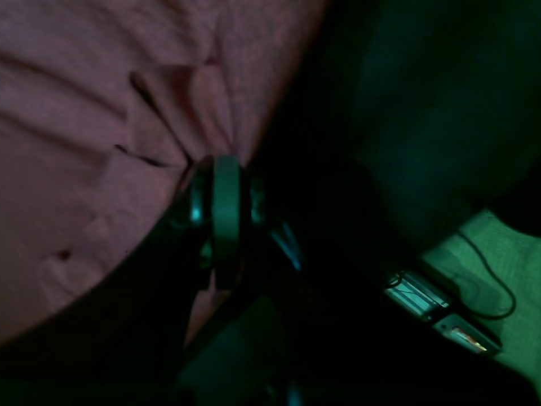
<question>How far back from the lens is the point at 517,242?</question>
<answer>739 mm</answer>
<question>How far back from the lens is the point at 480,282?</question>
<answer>792 mm</answer>
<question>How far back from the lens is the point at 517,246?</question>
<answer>740 mm</answer>
